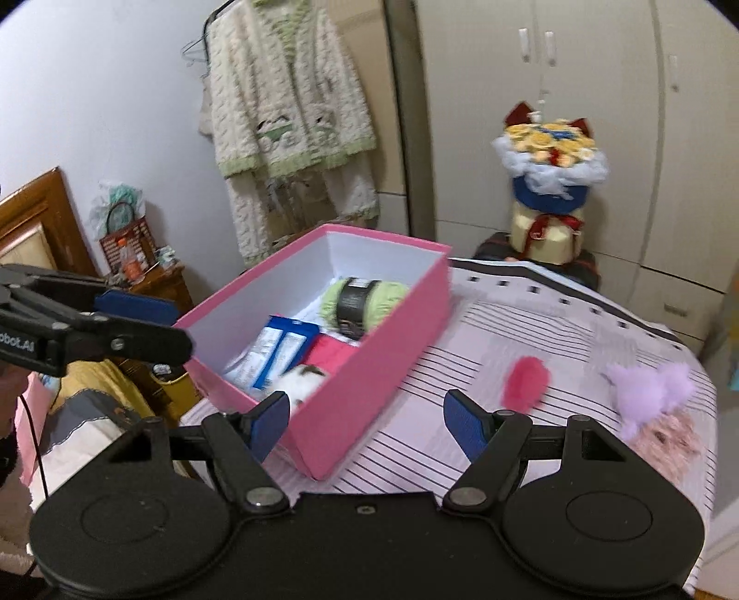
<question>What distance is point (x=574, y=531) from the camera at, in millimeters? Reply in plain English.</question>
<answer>From where the picture was taken, point (x=574, y=531) is about 40 millimeters away.</answer>
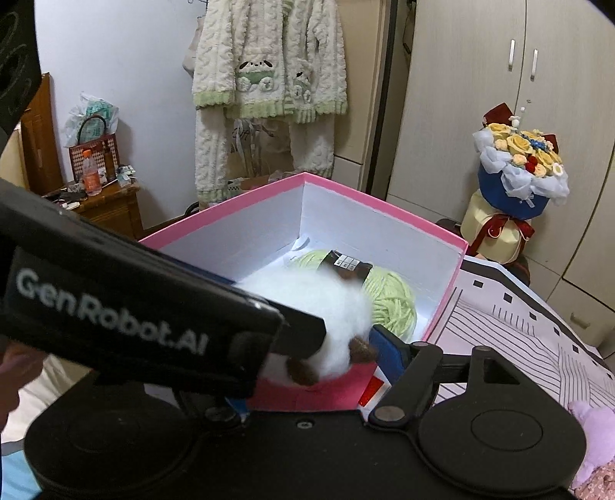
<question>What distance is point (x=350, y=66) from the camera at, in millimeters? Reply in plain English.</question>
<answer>From where the picture was taken, point (x=350, y=66) is about 906 millimeters away.</answer>
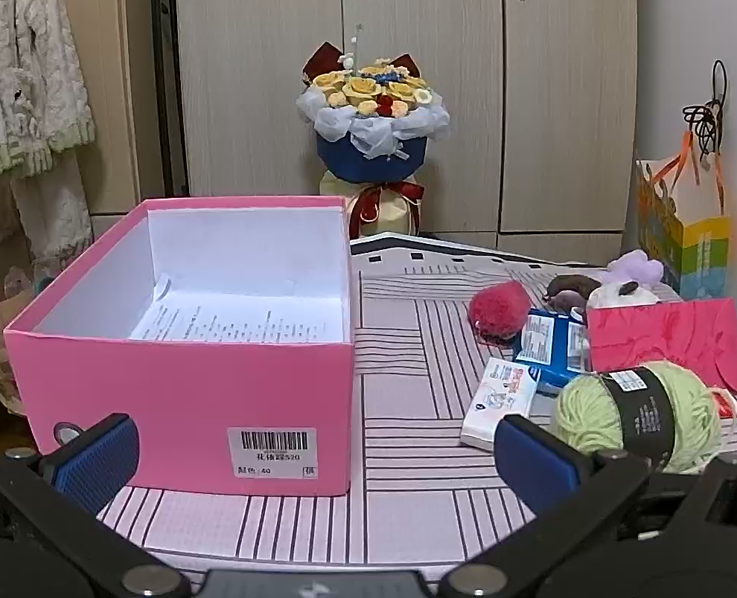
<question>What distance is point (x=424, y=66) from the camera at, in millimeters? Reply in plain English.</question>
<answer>From where the picture was taken, point (x=424, y=66) is about 1114 millimeters away.</answer>
